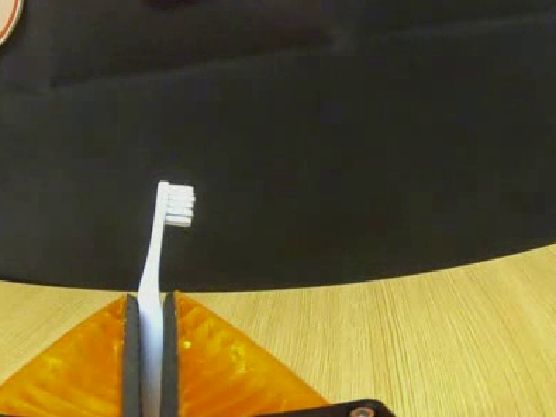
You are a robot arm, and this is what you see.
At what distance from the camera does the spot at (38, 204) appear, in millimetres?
498
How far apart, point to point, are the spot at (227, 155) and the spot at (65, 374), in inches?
13.7
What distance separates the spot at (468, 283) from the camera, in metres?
0.445
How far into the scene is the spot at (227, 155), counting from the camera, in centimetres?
43.1
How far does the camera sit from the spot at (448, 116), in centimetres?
38.3
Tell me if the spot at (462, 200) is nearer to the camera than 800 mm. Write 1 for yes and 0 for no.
1
